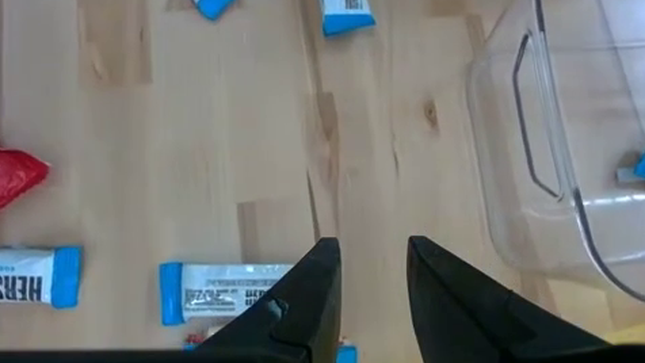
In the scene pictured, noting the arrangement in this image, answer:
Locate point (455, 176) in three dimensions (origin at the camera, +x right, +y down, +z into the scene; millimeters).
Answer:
(84, -3, 275)

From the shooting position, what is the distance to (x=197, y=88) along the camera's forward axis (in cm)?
27.8

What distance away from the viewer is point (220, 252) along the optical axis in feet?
0.85

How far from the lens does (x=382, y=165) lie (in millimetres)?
274

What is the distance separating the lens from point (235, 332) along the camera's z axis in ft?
0.21

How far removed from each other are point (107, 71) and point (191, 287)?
0.14 meters

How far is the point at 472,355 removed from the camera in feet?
0.23

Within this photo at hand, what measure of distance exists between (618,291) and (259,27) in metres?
0.28

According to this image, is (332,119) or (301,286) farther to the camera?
(332,119)

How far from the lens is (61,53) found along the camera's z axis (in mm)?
277

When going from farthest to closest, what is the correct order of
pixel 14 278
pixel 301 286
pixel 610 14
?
1. pixel 610 14
2. pixel 14 278
3. pixel 301 286

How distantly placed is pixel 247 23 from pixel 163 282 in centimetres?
16.8

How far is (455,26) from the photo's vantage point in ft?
0.97

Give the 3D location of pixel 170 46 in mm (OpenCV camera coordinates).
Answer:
(-96, -85, 282)

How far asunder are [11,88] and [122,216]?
0.342ft

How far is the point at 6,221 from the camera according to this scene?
25.5 cm

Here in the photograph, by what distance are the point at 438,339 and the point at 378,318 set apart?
0.18 metres

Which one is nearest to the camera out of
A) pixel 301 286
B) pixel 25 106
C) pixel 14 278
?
pixel 301 286

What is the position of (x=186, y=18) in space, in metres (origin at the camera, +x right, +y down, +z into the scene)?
(-0.087, -0.104, 0.287)

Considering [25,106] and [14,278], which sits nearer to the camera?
[14,278]

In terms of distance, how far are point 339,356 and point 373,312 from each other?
0.104ft

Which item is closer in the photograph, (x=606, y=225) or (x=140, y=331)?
(x=140, y=331)

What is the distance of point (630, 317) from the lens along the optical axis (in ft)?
0.86
